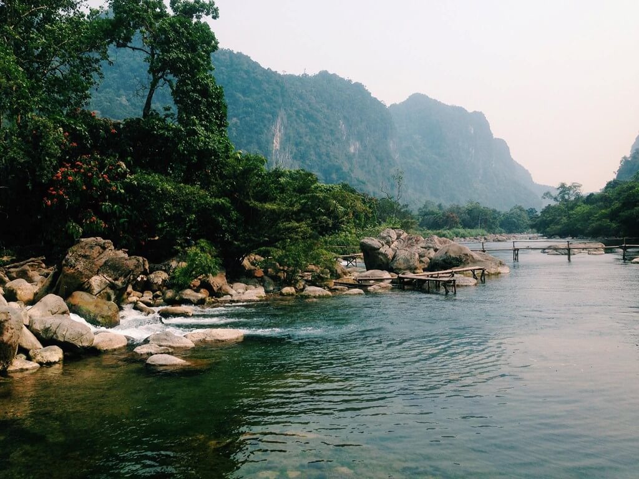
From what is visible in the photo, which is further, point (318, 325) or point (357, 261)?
point (357, 261)

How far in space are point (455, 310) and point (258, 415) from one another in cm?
1268

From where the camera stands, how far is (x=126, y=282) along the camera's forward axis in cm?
1736

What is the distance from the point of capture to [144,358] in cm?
1118

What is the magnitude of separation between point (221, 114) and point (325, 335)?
57.6ft

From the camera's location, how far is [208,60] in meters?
26.1

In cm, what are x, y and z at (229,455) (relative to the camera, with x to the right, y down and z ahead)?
(-126, 301, 622)

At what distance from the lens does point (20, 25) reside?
2002 cm

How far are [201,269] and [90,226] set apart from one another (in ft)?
17.1

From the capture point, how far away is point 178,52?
2359 cm

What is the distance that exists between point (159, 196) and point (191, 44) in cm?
957

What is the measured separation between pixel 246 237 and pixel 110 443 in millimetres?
17974

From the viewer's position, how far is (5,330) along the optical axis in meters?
9.66

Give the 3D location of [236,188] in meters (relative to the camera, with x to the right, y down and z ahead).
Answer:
(-4.56, -2.81, 24.64)

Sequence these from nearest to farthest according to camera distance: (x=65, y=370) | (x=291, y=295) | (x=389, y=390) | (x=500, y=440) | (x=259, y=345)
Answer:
(x=500, y=440) < (x=389, y=390) < (x=65, y=370) < (x=259, y=345) < (x=291, y=295)

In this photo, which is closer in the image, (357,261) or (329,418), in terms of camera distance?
(329,418)

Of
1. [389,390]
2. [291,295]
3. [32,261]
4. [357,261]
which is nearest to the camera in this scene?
[389,390]

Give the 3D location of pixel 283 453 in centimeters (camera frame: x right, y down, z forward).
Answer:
(-50, 300, 626)

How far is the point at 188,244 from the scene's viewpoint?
23312 mm

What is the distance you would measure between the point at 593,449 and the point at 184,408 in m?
6.45

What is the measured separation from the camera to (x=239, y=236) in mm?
24188

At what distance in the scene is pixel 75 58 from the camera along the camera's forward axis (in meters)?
21.9

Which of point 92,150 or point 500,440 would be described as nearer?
point 500,440
